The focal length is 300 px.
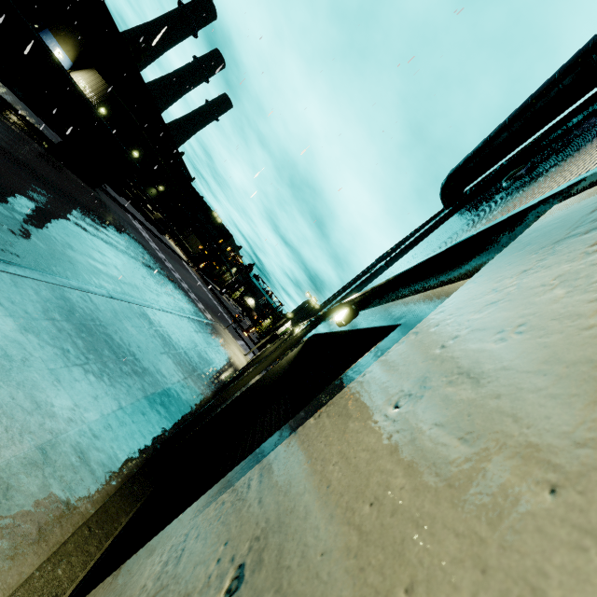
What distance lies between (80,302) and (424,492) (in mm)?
10133

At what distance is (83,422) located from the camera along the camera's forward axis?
5.38m

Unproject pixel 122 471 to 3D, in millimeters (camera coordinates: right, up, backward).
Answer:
(-3169, -3118, -5379)

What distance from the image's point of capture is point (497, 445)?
1.38 ft

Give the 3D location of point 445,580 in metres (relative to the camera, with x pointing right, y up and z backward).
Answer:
(0.16, -0.30, -0.32)

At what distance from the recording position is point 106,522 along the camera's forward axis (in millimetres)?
4539

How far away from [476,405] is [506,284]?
55cm

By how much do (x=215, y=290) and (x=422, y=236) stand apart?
2906 inches

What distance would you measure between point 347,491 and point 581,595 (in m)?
0.38

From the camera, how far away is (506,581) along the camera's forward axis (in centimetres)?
28

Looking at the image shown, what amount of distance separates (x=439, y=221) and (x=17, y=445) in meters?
10.4

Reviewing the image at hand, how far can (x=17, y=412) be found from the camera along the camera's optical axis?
14.3ft

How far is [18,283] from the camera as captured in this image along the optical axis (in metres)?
6.50

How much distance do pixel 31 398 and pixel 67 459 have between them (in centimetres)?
114

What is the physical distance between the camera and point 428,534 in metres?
0.38

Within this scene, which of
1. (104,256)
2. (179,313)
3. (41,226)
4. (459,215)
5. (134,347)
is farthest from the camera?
(179,313)

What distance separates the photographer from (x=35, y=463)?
4090 millimetres

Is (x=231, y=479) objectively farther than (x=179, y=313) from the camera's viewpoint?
No

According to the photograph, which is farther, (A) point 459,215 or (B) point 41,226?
(B) point 41,226

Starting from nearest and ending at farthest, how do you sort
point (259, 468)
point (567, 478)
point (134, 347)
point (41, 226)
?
point (567, 478), point (259, 468), point (134, 347), point (41, 226)

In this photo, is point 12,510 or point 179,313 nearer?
point 12,510

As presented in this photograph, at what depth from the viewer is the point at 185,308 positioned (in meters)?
23.2

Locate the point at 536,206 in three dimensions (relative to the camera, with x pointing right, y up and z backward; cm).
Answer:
(109, 42, -136)
